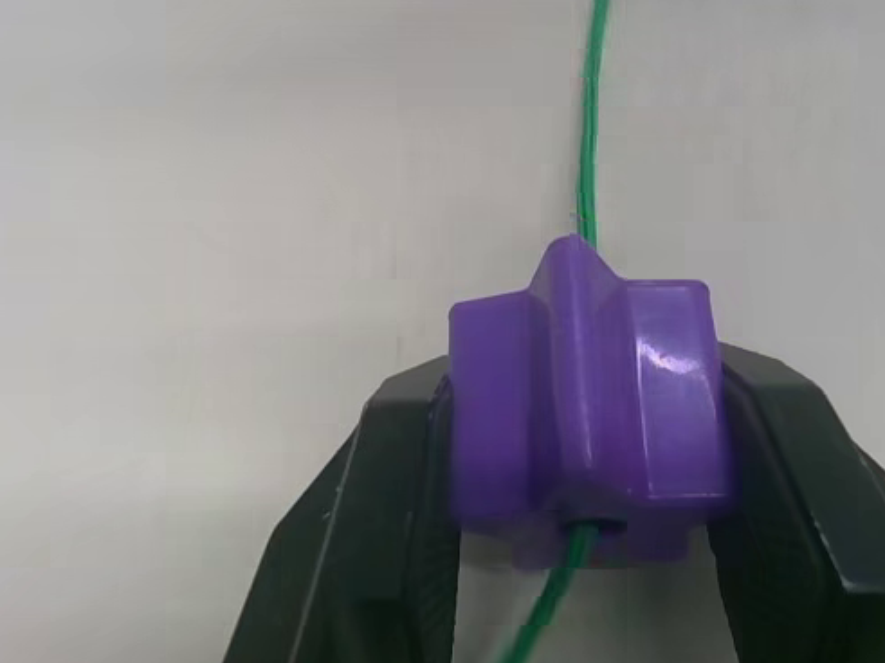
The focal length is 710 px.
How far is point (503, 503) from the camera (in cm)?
7.4
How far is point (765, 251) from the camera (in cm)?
11.1
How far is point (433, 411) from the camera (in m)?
0.076
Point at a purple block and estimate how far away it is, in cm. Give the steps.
Position in the image: (586, 372)
Endpoints: (454, 406), (717, 394)
Size in pixels = √((717 - 454)² + (406 - 394)²) = 263 px
Physical size ≈ 2.9 cm
Depth = focal length × physical size / size in pixels = 710 × 2.9 / 263 = 7.8 cm
